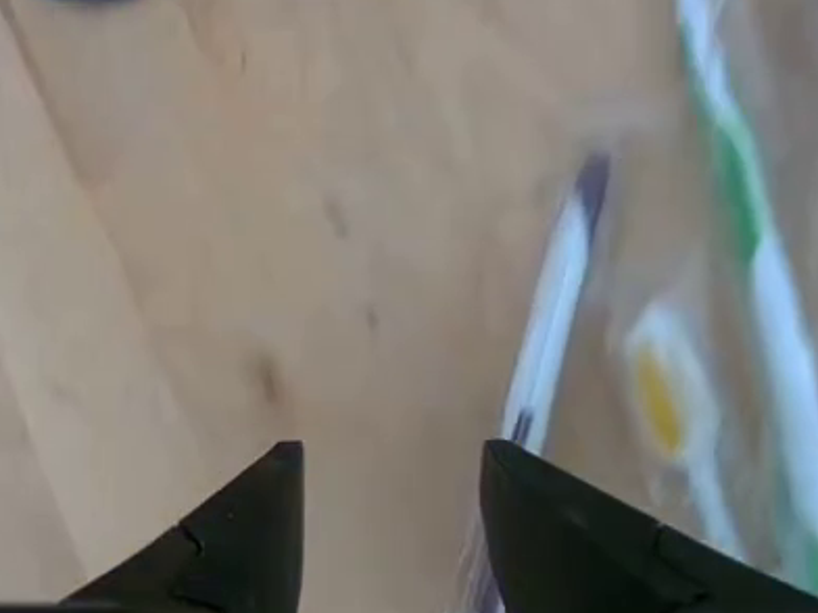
### how far forward must the claw go to be level with the toothbrush at (x=810, y=511)
[A] 1.8 centimeters [B] 2.8 centimeters
[A]

### The toothbrush at (x=810, y=511) sits on which side of the fingers, left or right?
[A] left [B] right
[B]

### Vertically, in the gripper's view, how far is the toothbrush at (x=810, y=511) from the jaws' center line?
[A] 2.1 centimeters down [B] 2.1 centimeters up
[A]

